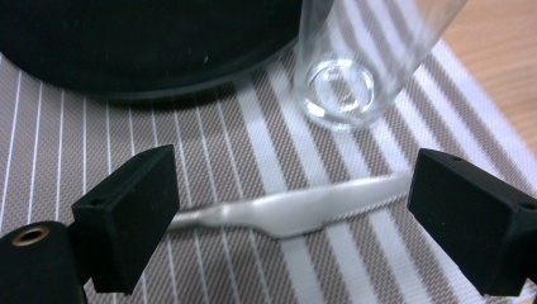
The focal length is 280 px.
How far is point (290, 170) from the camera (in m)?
0.15
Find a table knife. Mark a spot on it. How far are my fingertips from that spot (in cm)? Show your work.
Where the fingertips would meet: at (291, 170), depth ≈ 11.4 cm
Table knife: at (298, 208), depth ≈ 13.2 cm
Ahead = object depth - fingertip depth = 13.2 - 11.4 = 1.8 cm
Right of the fingertips ≈ 0.5 cm
Down from the fingertips ≈ 1.9 cm
Total distance = √(ahead² + right² + down²) = √(1.8² + 0.5² + 1.9²) = 2.7 cm
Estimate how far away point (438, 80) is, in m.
0.18
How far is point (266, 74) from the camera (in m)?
0.17
